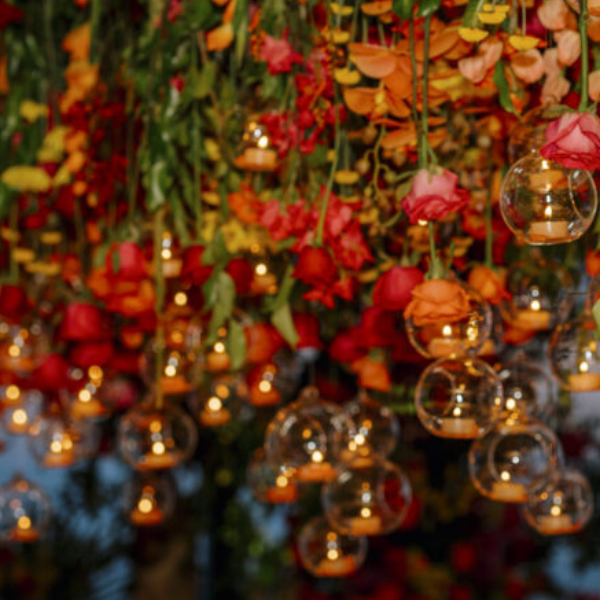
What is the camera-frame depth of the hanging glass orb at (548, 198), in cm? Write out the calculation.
Opposite edges: (499, 198), (597, 198)
True size parallel to the image plane ≈ 9.3 cm
Size in the image = 597 - 499 = 98 px
Focal length ≈ 1460 px
Distance = focal length * true size / size in the image = 1460 * 9.3 / 98 = 138.6 cm
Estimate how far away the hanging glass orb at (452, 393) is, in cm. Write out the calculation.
Opposite edges: (414, 398), (501, 398)
True size parallel to the image plane ≈ 10.8 cm
Size in the image = 501 - 414 = 87 px
Distance = focal length * true size / size in the image = 1460 * 10.8 / 87 = 181.2 cm
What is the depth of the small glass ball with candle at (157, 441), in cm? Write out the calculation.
Opposite edges: (117, 437), (197, 437)
True size parallel to the image plane ≈ 13.9 cm
Size in the image = 197 - 117 = 80 px
Distance = focal length * true size / size in the image = 1460 * 13.9 / 80 = 253.7 cm
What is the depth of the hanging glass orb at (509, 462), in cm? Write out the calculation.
Opposite edges: (468, 462), (561, 462)
True size parallel to the image plane ≈ 13.0 cm
Size in the image = 561 - 468 = 93 px
Distance = focal length * true size / size in the image = 1460 * 13.0 / 93 = 204.1 cm
